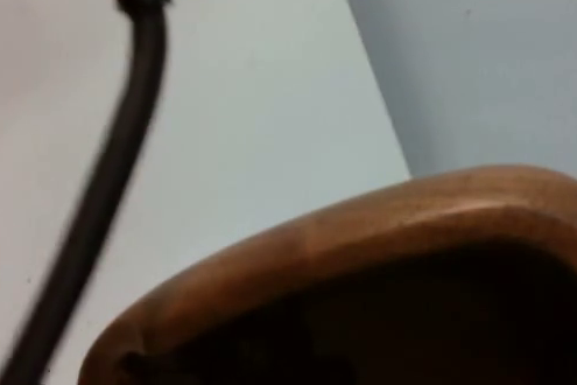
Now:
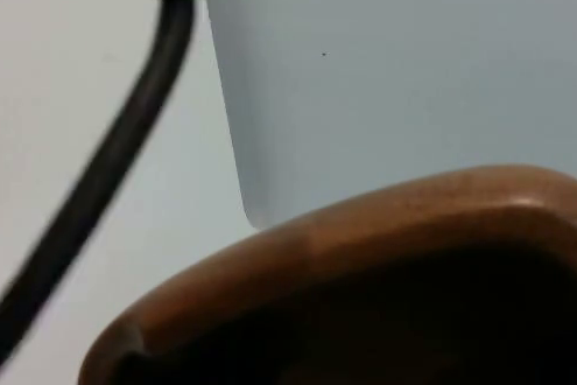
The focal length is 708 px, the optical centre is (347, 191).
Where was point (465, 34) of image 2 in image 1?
out of view
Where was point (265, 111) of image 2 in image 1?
[421, 88]
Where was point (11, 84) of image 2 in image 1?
[172, 110]
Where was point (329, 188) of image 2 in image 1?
[499, 156]
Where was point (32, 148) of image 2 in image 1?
[200, 165]
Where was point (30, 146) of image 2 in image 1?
[199, 163]
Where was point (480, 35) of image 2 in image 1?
out of view
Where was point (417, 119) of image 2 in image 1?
out of view
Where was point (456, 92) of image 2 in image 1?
out of view
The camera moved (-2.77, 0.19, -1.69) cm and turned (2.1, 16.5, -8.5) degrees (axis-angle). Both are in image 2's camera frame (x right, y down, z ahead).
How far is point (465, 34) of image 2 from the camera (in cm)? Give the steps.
Match in image 1: out of view, so can't triangulate
Depth by eye ≈ 46.3 cm
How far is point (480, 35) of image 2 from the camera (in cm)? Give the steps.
Match in image 1: out of view, so can't triangulate
Depth by eye ≈ 45.8 cm
